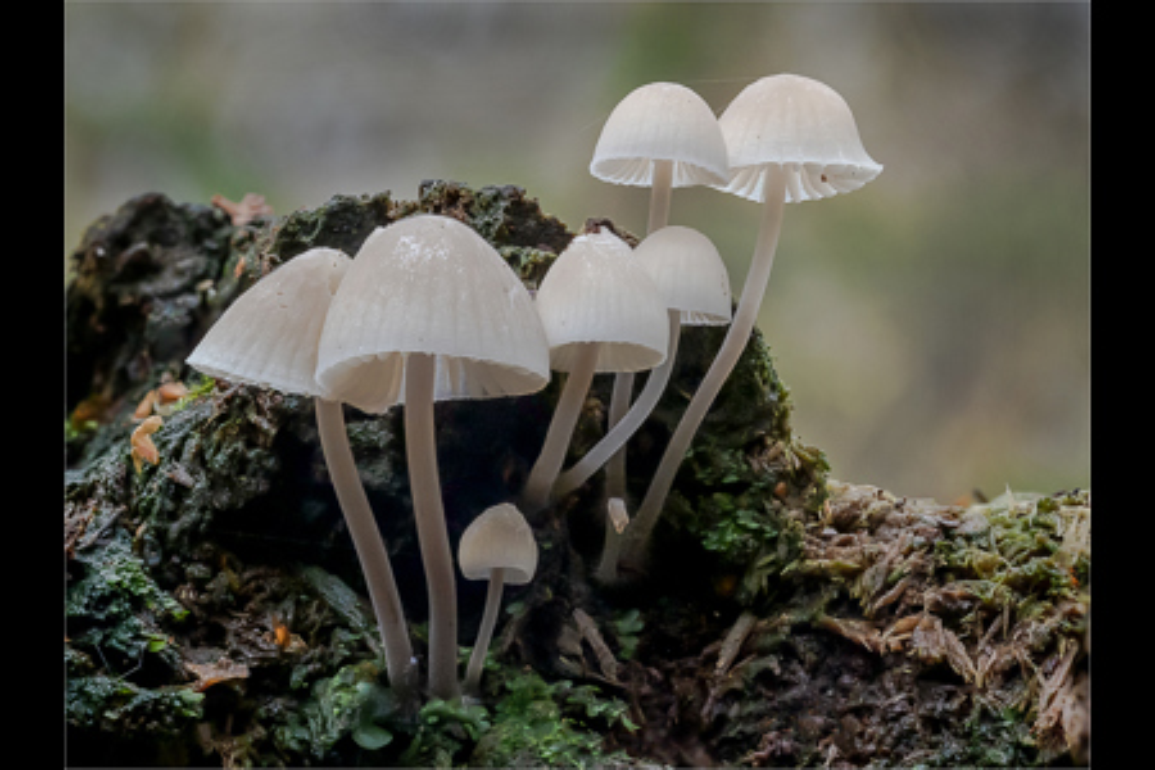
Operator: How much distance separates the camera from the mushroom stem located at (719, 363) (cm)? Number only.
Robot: 12.6
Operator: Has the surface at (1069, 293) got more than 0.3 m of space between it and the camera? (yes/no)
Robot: no
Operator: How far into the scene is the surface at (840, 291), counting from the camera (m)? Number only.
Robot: 0.146
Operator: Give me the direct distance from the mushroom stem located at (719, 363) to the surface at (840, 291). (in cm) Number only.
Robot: 3.2
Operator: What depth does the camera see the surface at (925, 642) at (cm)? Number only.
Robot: 11.7
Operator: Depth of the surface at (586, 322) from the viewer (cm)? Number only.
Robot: 10.4
